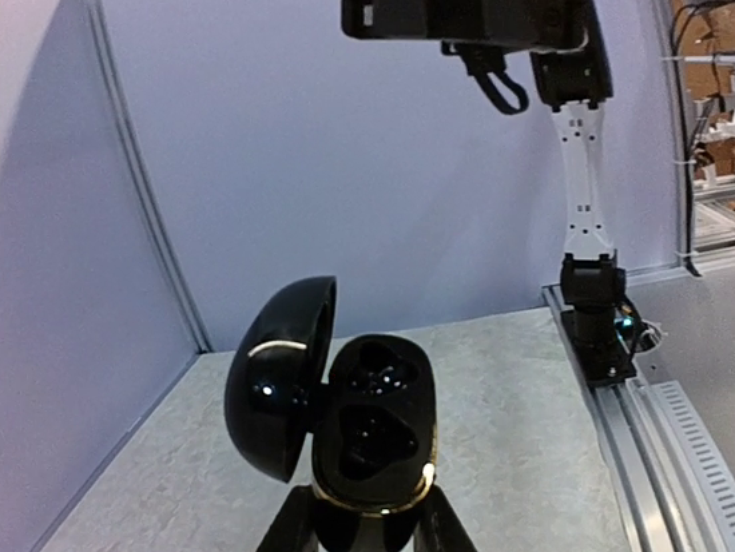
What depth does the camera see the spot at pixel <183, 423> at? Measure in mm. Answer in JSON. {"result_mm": 686}
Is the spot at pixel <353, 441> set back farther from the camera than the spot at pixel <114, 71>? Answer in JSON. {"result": false}
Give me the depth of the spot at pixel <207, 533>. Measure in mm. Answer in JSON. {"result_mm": 451}
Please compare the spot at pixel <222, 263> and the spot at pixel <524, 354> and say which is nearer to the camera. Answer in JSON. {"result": "spot at pixel <524, 354>"}
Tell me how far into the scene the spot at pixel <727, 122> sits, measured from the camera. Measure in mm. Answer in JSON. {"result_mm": 936}
